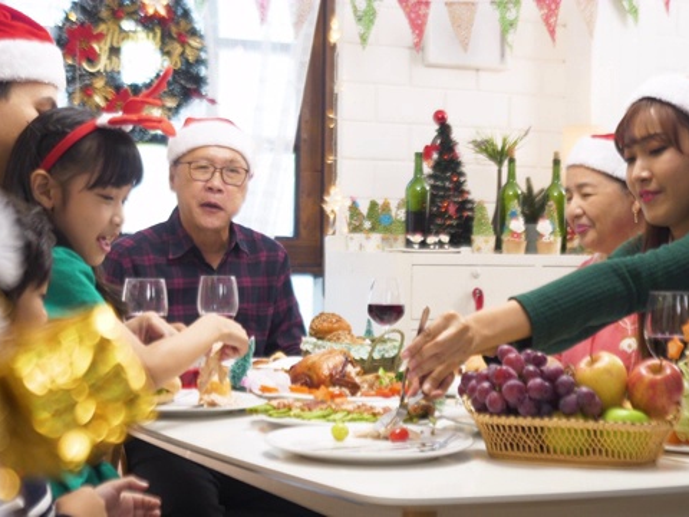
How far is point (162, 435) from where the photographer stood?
1733 millimetres

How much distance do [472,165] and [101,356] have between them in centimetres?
503

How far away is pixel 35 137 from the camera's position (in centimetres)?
205

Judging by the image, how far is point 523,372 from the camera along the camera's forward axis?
1495mm

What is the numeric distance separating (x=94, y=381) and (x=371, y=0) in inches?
191

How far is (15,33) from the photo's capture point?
2.25 m

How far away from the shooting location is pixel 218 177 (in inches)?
140

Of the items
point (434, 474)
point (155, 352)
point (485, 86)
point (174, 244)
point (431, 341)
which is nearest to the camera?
point (434, 474)

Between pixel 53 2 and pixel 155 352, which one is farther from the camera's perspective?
pixel 53 2

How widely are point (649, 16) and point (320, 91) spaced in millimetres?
1823

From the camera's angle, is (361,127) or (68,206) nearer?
(68,206)

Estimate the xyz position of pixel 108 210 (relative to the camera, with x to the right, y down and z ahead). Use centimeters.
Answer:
(-50, -10, 209)

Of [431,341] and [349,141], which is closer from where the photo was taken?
[431,341]

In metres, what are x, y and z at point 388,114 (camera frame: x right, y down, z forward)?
(0.22, -0.74, 5.12)

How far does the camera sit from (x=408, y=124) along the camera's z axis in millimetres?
5157

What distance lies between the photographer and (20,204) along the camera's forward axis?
430mm

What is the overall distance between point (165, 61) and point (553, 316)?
3.35m

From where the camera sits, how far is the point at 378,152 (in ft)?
16.7

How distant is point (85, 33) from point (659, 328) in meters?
3.52

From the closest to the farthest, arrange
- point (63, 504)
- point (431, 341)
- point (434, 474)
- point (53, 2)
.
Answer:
point (63, 504)
point (434, 474)
point (431, 341)
point (53, 2)

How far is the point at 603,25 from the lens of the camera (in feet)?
17.2

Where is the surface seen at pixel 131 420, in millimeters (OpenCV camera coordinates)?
(-68, 51, 315)

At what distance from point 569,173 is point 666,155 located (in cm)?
136
